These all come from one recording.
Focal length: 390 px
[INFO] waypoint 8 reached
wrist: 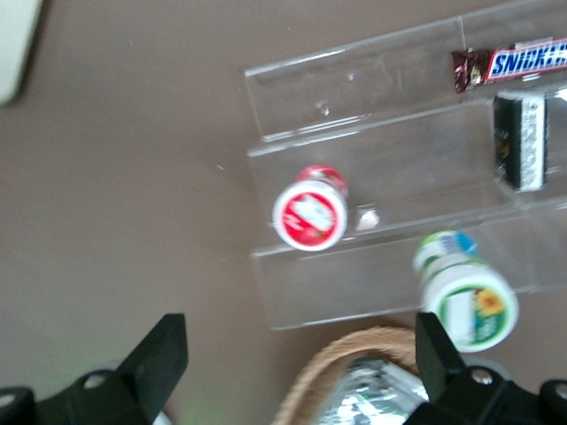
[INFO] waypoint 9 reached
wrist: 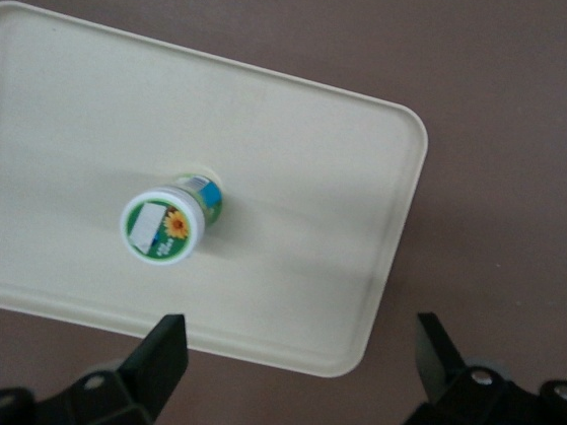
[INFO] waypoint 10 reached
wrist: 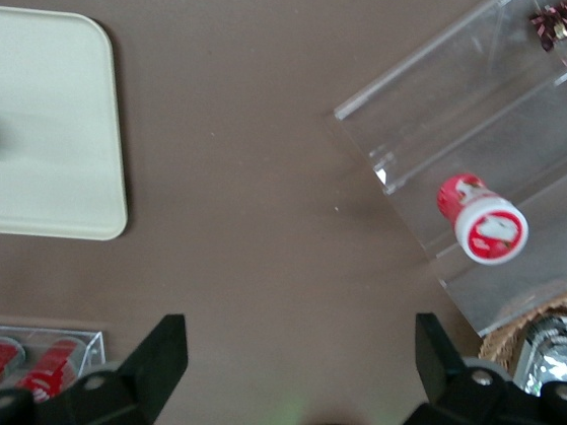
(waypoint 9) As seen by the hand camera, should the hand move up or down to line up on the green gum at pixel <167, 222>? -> Should be up.
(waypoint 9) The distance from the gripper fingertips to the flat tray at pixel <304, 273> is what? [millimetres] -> My estimate: 218 millimetres.
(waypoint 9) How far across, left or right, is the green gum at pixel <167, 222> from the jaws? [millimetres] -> That's 100 millimetres to the left.
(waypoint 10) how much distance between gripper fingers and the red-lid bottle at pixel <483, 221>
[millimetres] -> It measures 206 millimetres.
